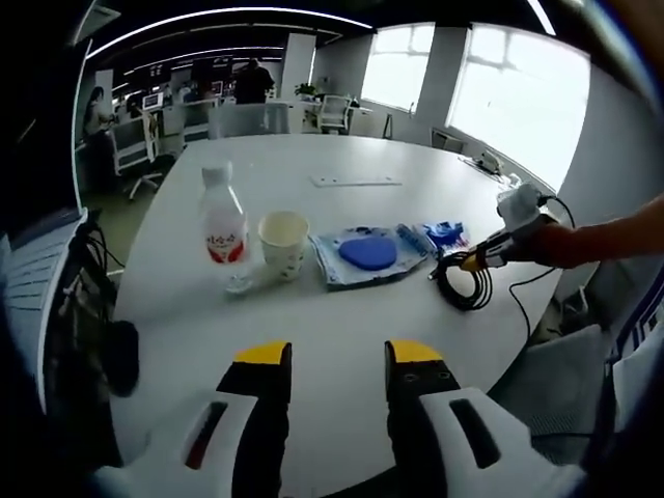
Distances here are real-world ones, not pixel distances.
How long would a straight line from the spot at [368, 99] to the spot at [423, 99] be?
Answer:
155.2 centimeters
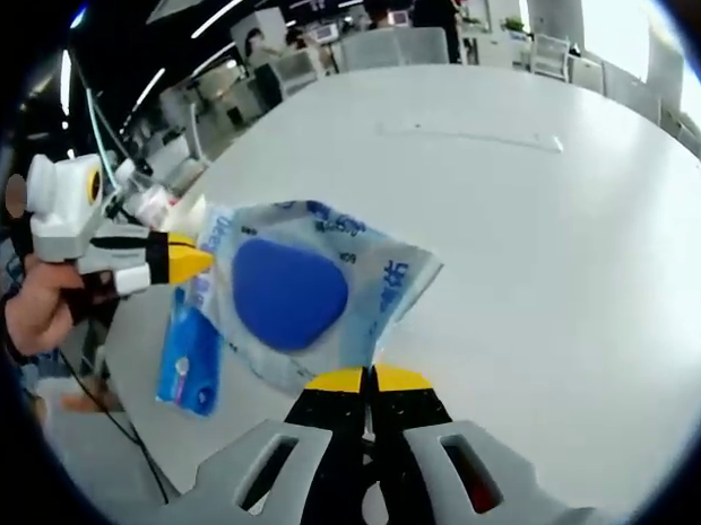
How long would a straight line from the spot at [201, 349] to the spot at [405, 368] be?
Answer:
20.1 centimeters
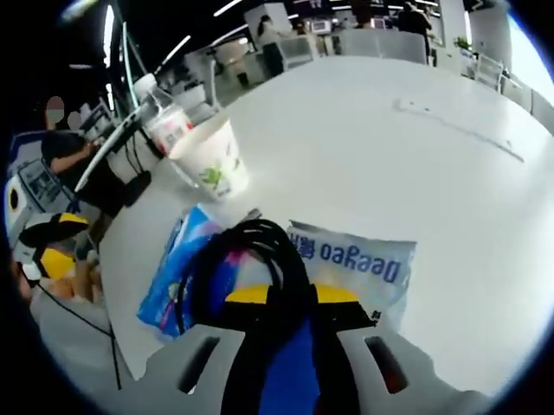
How long would a straight line from the spot at [298, 114] to the spot at [260, 54] be?
Answer:
363.6 centimeters
